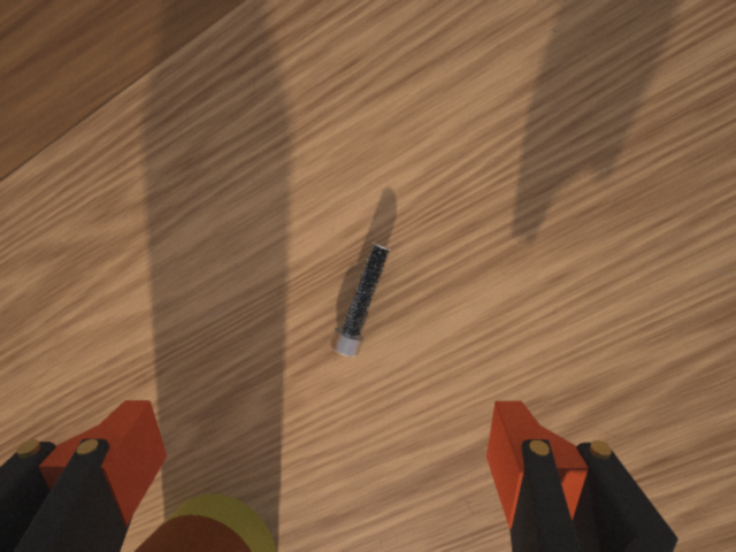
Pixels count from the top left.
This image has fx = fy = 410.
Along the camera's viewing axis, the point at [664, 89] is 142 mm out.
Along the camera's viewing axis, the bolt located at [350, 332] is 159 mm out.
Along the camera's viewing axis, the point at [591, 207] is 149 mm out.
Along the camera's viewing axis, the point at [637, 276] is 148 mm out.
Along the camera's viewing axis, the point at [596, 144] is 147 mm out.
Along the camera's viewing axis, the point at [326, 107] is 164 mm out.
